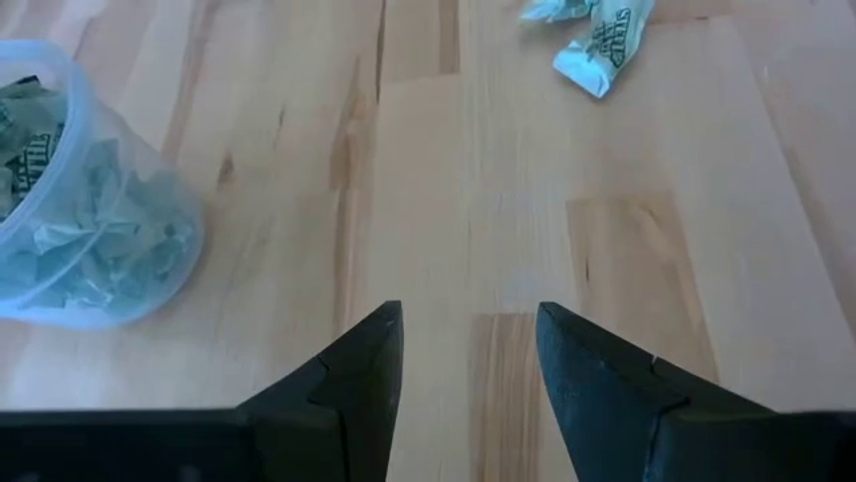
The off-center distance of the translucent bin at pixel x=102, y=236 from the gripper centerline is 129 mm left.
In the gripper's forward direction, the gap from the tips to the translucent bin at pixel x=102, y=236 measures 49 mm.
